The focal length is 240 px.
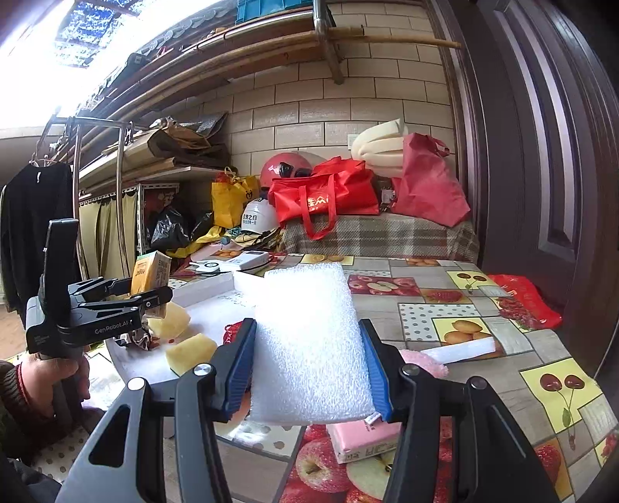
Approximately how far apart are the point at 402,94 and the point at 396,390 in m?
1.335

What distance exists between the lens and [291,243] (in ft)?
3.036

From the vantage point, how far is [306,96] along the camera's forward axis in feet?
3.472

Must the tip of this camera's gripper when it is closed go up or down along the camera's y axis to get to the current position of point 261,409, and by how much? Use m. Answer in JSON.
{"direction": "down", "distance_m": 0.026}

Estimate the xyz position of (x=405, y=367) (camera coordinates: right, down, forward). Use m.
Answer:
(0.034, 0.037, 0.073)

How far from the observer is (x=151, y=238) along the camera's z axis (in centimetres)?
103.2

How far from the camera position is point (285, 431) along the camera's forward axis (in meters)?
0.174

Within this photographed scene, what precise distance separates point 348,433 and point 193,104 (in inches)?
70.92

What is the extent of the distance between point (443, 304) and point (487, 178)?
1.969 ft

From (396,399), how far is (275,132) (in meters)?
1.337

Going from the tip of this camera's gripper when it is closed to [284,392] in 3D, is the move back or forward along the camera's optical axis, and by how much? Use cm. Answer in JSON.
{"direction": "back", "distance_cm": 3.9}

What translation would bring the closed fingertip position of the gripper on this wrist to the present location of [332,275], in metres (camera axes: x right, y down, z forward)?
(0.013, -0.029, 0.001)

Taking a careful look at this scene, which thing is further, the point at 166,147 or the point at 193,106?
the point at 193,106

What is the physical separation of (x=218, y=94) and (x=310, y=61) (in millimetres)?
613

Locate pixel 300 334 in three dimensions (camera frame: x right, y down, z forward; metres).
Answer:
(-0.003, 0.034, 0.108)

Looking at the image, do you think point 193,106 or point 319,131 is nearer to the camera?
point 319,131

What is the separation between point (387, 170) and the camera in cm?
86.5

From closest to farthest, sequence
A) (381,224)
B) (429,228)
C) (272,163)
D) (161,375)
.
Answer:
(161,375) → (429,228) → (381,224) → (272,163)

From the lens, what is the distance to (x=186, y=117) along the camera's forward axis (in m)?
1.259

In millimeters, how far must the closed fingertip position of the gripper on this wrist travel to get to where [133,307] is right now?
172

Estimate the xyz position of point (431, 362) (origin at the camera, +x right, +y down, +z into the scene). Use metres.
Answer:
(0.126, 0.101, 0.201)

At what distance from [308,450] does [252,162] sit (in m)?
1.324

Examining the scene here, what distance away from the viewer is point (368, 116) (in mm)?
1013

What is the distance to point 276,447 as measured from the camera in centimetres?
15.7

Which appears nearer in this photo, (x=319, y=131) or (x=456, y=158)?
(x=456, y=158)

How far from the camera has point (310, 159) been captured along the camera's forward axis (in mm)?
1021

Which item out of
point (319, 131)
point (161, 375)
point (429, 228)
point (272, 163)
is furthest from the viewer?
point (319, 131)
